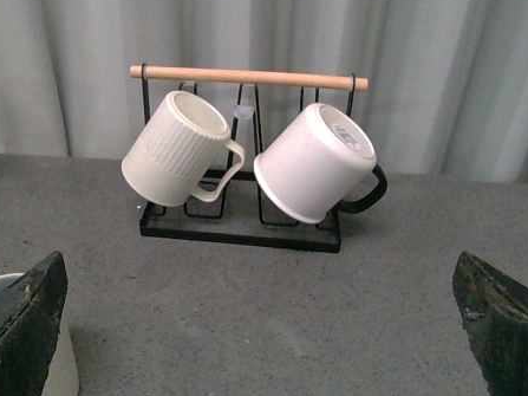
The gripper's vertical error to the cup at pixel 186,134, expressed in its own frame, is 5.3 inches down.
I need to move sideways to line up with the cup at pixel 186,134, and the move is 1.3 inches to the left.
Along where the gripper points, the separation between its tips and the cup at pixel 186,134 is 12.6 inches.
